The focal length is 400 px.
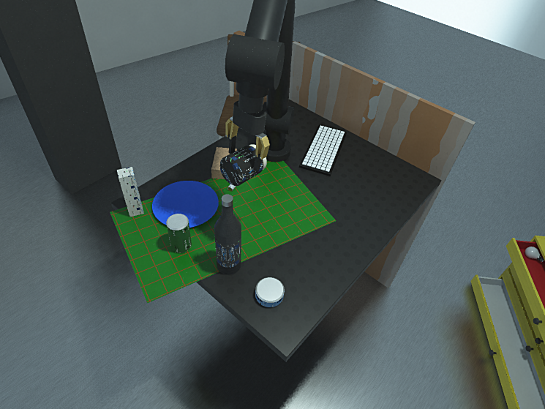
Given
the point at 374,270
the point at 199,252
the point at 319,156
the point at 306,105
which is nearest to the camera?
the point at 199,252

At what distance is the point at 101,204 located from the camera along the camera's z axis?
2469mm

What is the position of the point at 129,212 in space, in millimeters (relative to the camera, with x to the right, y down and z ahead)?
(-481, 27, 1350)

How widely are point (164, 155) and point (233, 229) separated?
1.89m

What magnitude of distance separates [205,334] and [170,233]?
0.92m

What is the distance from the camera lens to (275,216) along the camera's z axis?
4.628 feet

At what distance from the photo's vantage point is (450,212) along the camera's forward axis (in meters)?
2.62

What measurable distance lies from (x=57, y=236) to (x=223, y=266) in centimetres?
152.2

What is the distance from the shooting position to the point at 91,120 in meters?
2.33

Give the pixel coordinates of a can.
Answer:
(269,292)

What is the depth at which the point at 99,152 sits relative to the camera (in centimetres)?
249.4

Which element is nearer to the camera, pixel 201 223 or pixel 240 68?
pixel 240 68

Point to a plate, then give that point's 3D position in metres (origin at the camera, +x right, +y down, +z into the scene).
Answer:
(186, 202), at (-0.307, -0.008, 1.423)

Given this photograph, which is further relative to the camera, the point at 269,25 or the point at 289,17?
the point at 289,17

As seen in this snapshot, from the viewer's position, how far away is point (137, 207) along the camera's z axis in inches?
53.02

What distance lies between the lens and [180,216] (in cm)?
122.3

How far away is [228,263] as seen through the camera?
1.19 m

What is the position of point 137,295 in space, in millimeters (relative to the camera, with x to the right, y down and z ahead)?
(-696, 470, 2062)

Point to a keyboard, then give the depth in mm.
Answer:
[323, 150], 1655 mm

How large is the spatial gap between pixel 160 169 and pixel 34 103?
0.87 metres
